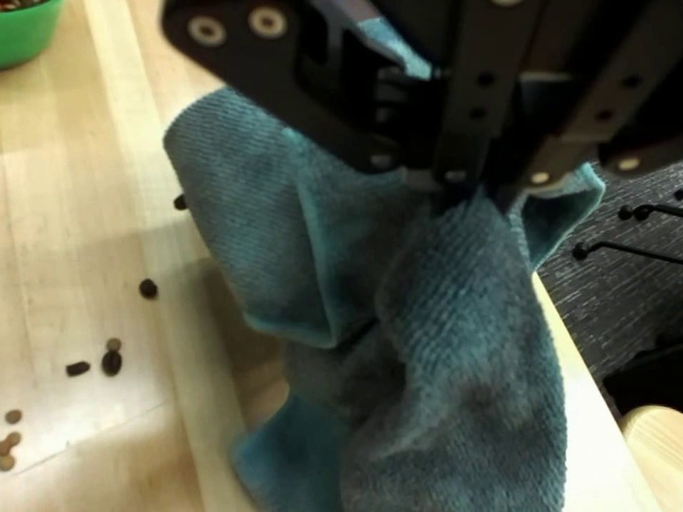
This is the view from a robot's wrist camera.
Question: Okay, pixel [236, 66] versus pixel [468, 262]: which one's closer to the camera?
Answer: That's pixel [236, 66].

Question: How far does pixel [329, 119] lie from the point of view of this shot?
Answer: It's about 10.1 centimetres away.

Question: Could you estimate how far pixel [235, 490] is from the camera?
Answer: Maybe 24.8 centimetres.

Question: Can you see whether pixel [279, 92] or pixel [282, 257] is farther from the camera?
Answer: Pixel [282, 257], it's more distant.

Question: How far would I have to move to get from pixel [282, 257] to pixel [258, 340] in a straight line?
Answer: That's roughly 11.7 centimetres.

